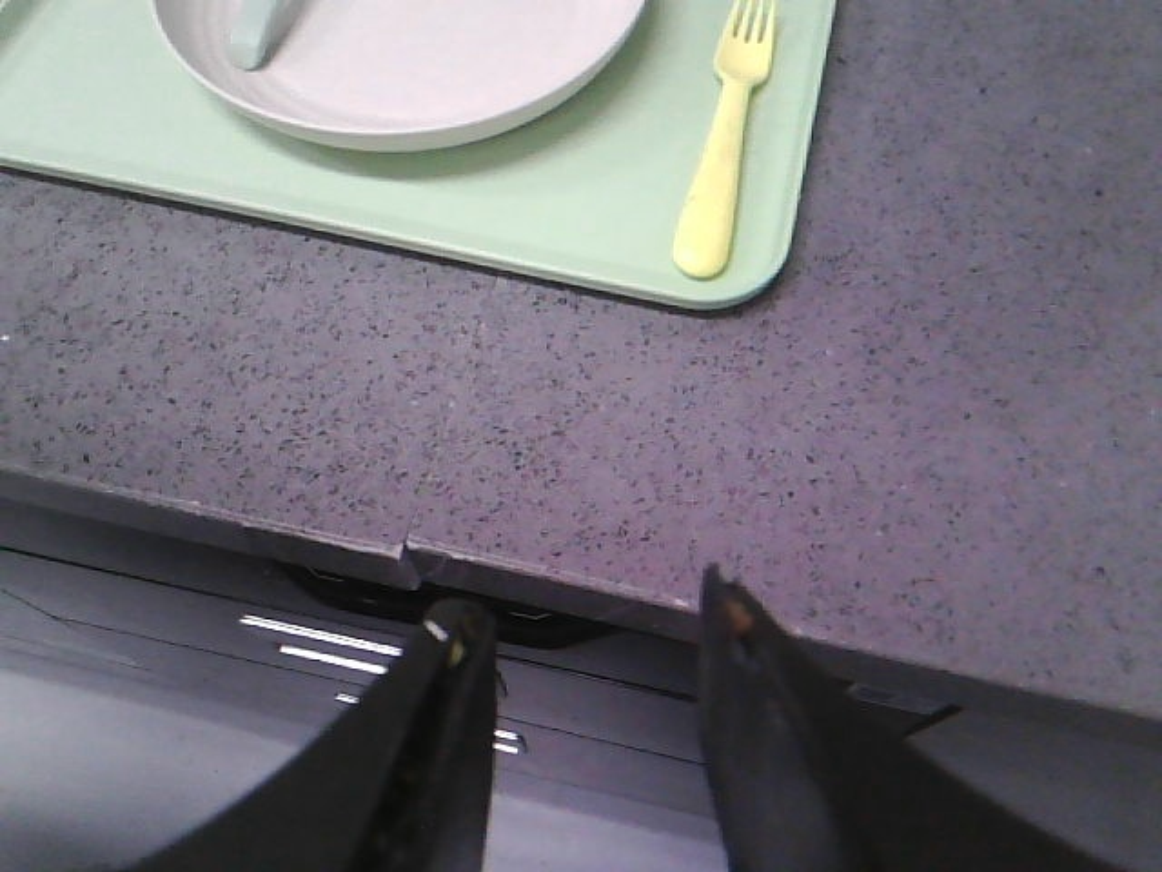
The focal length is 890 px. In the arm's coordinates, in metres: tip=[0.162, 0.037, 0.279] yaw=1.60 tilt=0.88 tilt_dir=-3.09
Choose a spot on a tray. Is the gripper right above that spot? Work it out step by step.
Tray: pixel (571, 198)
Going straight down, the gripper lands at: (613, 812)
Offset right in the picture: about -0.011 m
Offset up in the picture: about 0.235 m
Picture right, in the arm's axes = (cos(yaw), sin(yaw)) = (cos(1.60), sin(1.60)) = (-0.029, 1.000)
Picture up, in the arm's axes = (-sin(yaw), cos(yaw)) = (-1.000, -0.029)
Move = offset right * picture right + offset up * picture up = -0.011 * (-0.029, 1.000) + 0.235 * (-1.000, -0.029) = (-0.235, -0.018) m
Goal = tip + move = (0.162, 0.037) + (-0.235, -0.018) = (-0.073, 0.019) m
Length of the move = sqrt((-0.235)^2 + (-0.018)^2) = 0.236 m
Lined up (within 0.02 m)? 0.236 >= 0.02, so no
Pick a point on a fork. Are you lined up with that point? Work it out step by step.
Fork: pixel (703, 235)
Going straight down, the gripper lands at: (613, 812)
Offset right in the picture: about 0.042 m
Offset up in the picture: about 0.207 m
Picture right, in the arm's axes = (cos(yaw), sin(yaw)) = (cos(1.60), sin(1.60)) = (-0.029, 1.000)
Picture up, in the arm's axes = (-sin(yaw), cos(yaw)) = (-1.000, -0.029)
Move = offset right * picture right + offset up * picture up = 0.042 * (-0.029, 1.000) + 0.207 * (-1.000, -0.029) = (-0.208, 0.036) m
Goal = tip + move = (0.162, 0.037) + (-0.208, 0.036) = (-0.046, 0.073) m
Length of the move = sqrt((-0.208)^2 + 0.036^2) = 0.211 m
Lined up (within 0.02 m)? 0.211 >= 0.02, so no
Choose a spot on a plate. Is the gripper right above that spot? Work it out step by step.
Plate: pixel (369, 73)
Going straight down, the gripper lands at: (613, 812)
Offset right in the picture: about -0.101 m
Offset up in the picture: about 0.307 m
Picture right, in the arm's axes = (cos(yaw), sin(yaw)) = (cos(1.60), sin(1.60)) = (-0.029, 1.000)
Picture up, in the arm's axes = (-sin(yaw), cos(yaw)) = (-1.000, -0.029)
Move = offset right * picture right + offset up * picture up = -0.101 * (-0.029, 1.000) + 0.307 * (-1.000, -0.029) = (-0.304, -0.110) m
Goal = tip + move = (0.162, 0.037) + (-0.304, -0.110) = (-0.142, -0.073) m
Length of the move = sqrt((-0.304)^2 + (-0.110)^2) = 0.323 m
Lined up (within 0.02 m)? 0.323 >= 0.02, so no
